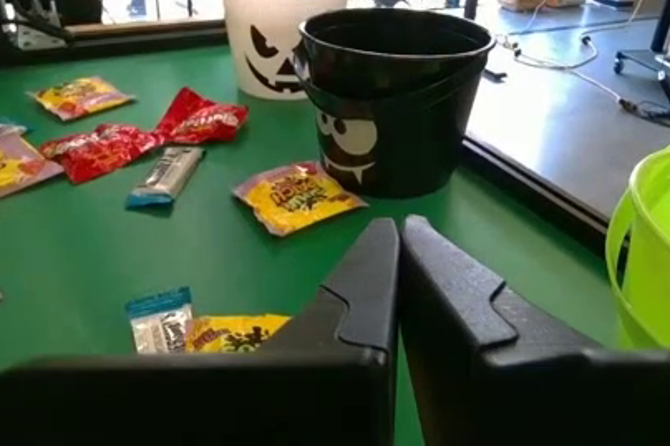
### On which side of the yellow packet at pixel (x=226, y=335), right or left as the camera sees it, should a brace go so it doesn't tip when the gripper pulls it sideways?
right

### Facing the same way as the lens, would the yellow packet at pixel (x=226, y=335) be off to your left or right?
left

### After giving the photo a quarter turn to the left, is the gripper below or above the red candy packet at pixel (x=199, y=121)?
above

